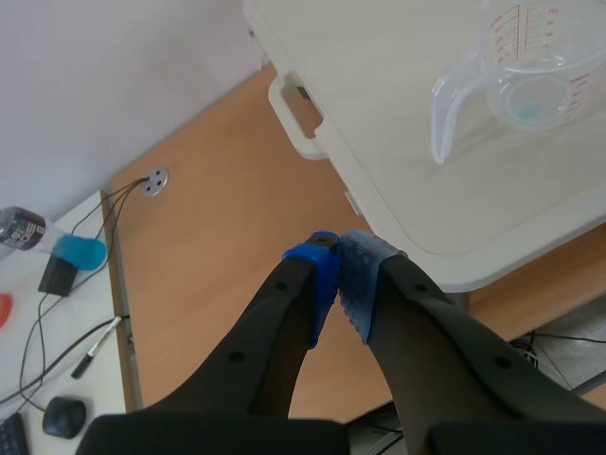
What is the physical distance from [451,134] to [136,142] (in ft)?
2.46

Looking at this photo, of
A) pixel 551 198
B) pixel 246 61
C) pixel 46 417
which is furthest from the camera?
pixel 246 61

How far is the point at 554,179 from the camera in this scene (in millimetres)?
281

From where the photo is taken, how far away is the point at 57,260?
0.74 m

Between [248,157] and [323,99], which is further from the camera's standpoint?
[248,157]

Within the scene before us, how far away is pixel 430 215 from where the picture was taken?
1.013 feet

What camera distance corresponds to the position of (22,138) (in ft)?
2.38

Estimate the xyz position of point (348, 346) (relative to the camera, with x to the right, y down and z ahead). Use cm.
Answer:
(5.9, 15.5, 51.6)

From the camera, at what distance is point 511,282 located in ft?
1.50

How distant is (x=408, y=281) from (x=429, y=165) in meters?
0.26

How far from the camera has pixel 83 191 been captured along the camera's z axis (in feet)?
2.88

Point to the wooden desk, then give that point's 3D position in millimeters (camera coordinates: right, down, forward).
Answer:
(218, 266), at (-153, 56, 651)

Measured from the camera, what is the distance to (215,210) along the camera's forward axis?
2.304 feet

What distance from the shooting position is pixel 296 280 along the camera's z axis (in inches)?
3.70

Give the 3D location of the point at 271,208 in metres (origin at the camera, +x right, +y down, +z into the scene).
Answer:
(-0.061, -0.047, 0.655)

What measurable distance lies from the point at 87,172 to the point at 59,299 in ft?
0.94

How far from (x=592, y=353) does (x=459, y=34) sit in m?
0.70

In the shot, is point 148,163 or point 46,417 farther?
point 148,163

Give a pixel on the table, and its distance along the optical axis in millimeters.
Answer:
(398, 180), 333 millimeters
